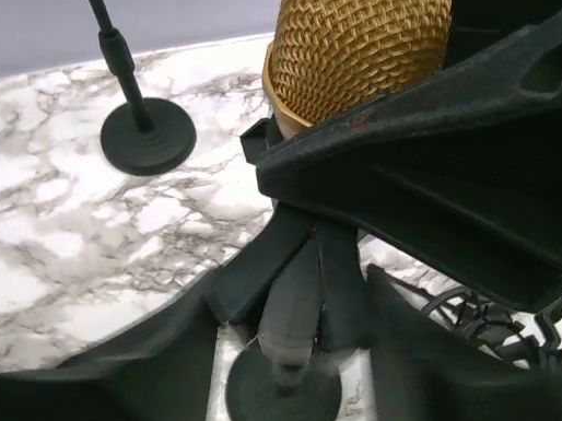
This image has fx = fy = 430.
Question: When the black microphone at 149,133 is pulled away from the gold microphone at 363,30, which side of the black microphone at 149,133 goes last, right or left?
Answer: right

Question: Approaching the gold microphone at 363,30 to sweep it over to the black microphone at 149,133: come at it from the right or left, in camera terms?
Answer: right

